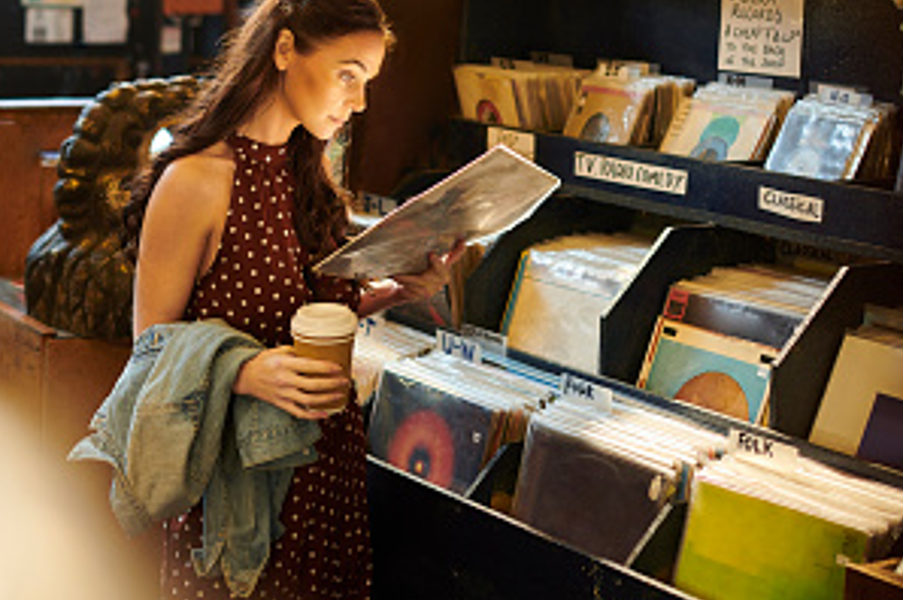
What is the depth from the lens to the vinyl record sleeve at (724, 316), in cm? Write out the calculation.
Edge pixels: (665, 299), (791, 334)
Physical span across the view ≈ 21.7 cm
Apparent span = √((791 - 665)² + (334 - 299)²) = 131 px
Focal length ≈ 1710 px
Distance = focal length × physical span / apparent span = 1710 × 21.7 / 131 = 283.3 cm
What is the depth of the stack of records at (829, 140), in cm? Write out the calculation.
Edge pixels: (769, 151), (895, 151)
Physical span across the view ≈ 20.6 cm
Apparent span = 895 - 769 = 126 px
Distance = focal length × physical span / apparent span = 1710 × 20.6 / 126 = 279.6 cm
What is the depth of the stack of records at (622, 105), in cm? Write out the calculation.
Edge pixels: (578, 89), (693, 93)
Physical span across the view ≈ 21.4 cm
Apparent span = √((693 - 578)² + (93 - 89)²) = 115 px
Distance = focal length × physical span / apparent span = 1710 × 21.4 / 115 = 318.2 cm
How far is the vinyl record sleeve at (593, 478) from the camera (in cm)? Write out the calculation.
Edge pixels: (520, 461), (665, 501)
Physical span across the view ≈ 24.1 cm
Apparent span = √((665 - 520)² + (501 - 461)²) = 150 px
Distance = focal length × physical span / apparent span = 1710 × 24.1 / 150 = 274.7 cm
